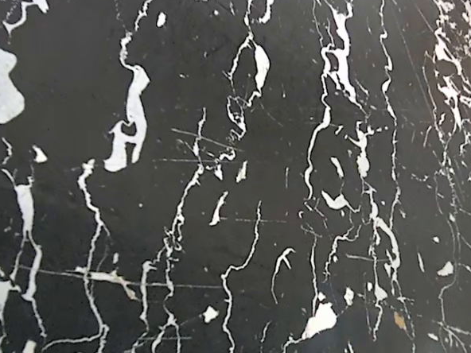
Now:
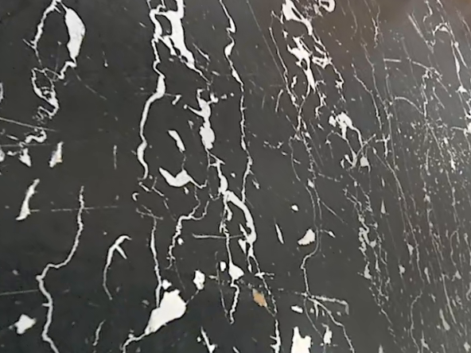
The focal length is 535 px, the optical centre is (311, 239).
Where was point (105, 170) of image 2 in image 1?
[278, 189]
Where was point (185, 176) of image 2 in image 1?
[342, 200]
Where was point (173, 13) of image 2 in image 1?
[341, 51]
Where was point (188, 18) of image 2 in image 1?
[352, 56]
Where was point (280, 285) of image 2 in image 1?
[419, 311]
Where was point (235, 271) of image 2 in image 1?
[380, 293]
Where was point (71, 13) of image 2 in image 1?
[259, 50]
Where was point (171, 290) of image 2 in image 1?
[325, 302]
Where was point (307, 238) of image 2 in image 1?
[446, 269]
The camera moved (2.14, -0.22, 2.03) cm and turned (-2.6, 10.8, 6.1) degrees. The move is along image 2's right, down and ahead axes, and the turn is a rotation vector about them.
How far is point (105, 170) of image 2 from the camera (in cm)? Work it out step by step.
In image 1: (278, 189)
Lens distortion: small
Corrected for the turn = (278, 189) rotated by (2.6, -10.8, -6.1) degrees = (167, 172)
Disparity in x = 167 − 105 = 62 px
Pixels from centre = 167 − 311 = -144 px
Depth = (focal length × move right − pixels from centre × move ahead) / disparity = (535 × 2.14 − (-144) × 2.03) / 62 = (1144.9 − (-292.32)) / 62 = 1437.22 / 62 = 23.2 cm
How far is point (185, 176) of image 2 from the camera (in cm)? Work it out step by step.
In image 1: (342, 200)
Lens distortion: small
Corrected for the turn = (342, 200) rotated by (2.6, -10.8, -6.1) degrees = (235, 177)
Disparity in x = 235 − 185 = 50 px
Pixels from centre = 235 − 311 = -76 px
Depth = (focal length × move right − pixels from centre × move ahead) / disparity = (535 × 2.14 − (-76) × 2.03) / 50 = (1144.9 − (-154.28)) / 50 = 1299.18 / 50 = 26.0 cm
